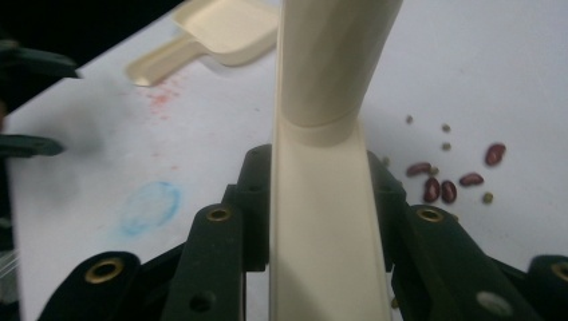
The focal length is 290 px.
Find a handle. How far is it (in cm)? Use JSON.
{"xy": [153, 67], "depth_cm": 30.9}
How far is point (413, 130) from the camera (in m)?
0.196
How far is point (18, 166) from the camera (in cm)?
29.9
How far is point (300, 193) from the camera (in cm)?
8.1
